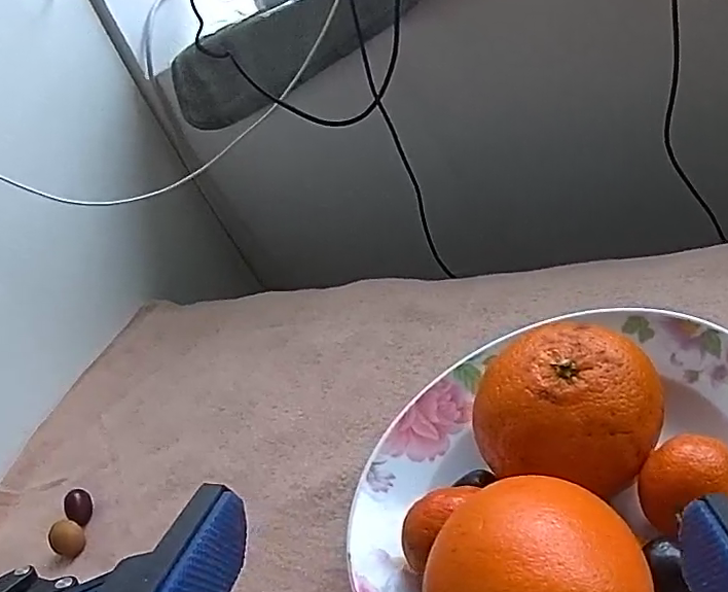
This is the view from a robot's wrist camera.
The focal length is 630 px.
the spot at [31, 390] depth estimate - 50.3 centimeters
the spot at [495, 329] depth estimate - 34.3 centimeters
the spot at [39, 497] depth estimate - 43.0 centimeters
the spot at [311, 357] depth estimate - 39.9 centimeters
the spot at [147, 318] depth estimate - 58.4 centimeters
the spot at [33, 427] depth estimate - 50.0 centimeters
